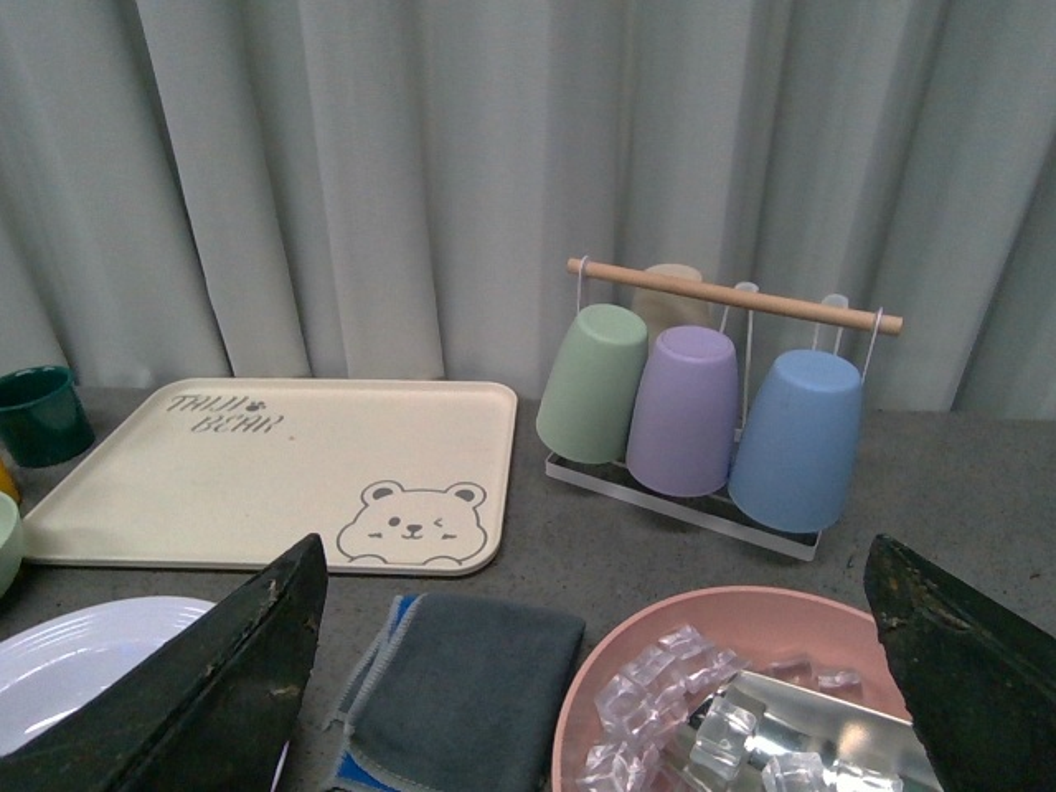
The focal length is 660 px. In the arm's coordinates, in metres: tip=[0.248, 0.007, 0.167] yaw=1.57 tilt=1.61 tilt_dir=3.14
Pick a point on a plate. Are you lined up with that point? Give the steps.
Plate: pixel (83, 662)
Where the gripper would land, going straight down: below the picture
Error right in the picture ≈ -0.284 m
Error up in the picture ≈ 0.196 m
Picture right, in the arm's axes = (cos(yaw), sin(yaw)) = (cos(1.57), sin(1.57)) = (0.001, 1.000)
Picture up, in the arm's axes = (-sin(yaw), cos(yaw)) = (-1.000, 0.001)
Move = error right × picture right + error up × picture up = -0.284 × (0.001, 1.000) + 0.196 × (-1.000, 0.001) = (-0.196, -0.284) m
New position = tip + move = (0.248, 0.007) + (-0.196, -0.284) = (0.052, -0.277) m
Length of the move = √((-0.196)² + (-0.284)²) = 0.345 m
Lined up (within 0.02 m)? 0.345 ≥ 0.02, so no
